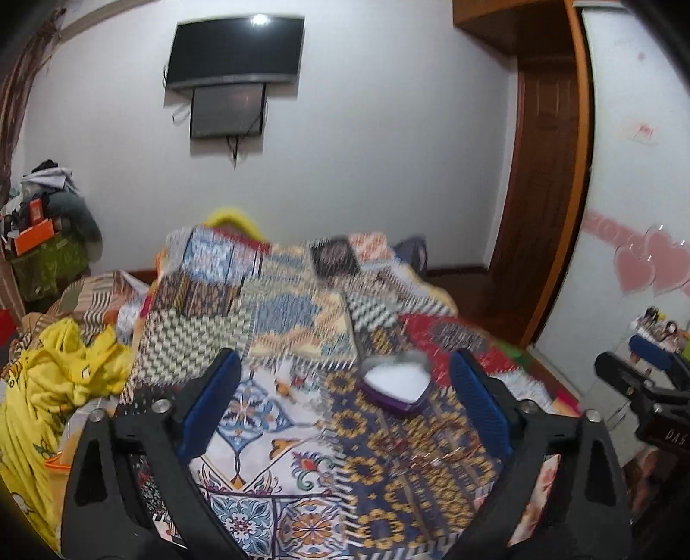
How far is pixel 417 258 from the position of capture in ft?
5.205

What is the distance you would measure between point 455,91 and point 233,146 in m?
1.507

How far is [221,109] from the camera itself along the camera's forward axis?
104.1 cm

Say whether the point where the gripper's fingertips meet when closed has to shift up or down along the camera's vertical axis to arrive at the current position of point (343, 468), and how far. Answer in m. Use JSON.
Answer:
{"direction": "down", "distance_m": 0.151}

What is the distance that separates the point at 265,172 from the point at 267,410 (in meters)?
1.351

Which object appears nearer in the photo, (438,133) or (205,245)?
(205,245)

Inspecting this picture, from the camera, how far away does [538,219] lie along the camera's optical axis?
1.533 metres

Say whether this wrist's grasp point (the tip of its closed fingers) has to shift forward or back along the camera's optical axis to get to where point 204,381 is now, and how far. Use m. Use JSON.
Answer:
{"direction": "back", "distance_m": 0.054}

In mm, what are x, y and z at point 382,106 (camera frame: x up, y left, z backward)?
(1037, -219, -1347)

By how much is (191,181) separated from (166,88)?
0.580 meters

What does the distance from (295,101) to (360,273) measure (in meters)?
1.081

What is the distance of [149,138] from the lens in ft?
3.308

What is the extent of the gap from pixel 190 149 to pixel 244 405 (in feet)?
4.667

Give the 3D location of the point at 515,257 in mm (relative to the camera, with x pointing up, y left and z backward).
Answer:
(163, -1343, -1788)

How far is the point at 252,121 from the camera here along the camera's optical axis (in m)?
1.132

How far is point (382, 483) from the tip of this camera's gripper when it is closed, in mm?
184

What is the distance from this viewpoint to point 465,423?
0.871 feet

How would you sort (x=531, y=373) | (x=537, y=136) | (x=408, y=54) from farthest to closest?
1. (x=537, y=136)
2. (x=408, y=54)
3. (x=531, y=373)

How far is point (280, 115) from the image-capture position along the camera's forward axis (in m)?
1.217

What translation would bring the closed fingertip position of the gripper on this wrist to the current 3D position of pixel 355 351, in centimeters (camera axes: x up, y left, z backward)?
(-8.1, -1.4, -27.5)

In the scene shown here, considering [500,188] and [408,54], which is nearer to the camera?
[408,54]

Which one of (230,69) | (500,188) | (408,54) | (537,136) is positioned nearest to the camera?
(230,69)

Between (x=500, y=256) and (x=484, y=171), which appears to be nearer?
(x=484, y=171)

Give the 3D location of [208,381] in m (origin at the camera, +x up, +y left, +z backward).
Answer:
(-0.036, 0.047, -0.078)

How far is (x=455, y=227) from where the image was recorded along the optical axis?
1924 millimetres

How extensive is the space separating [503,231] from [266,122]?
6.335 feet

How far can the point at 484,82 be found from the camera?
4.612ft
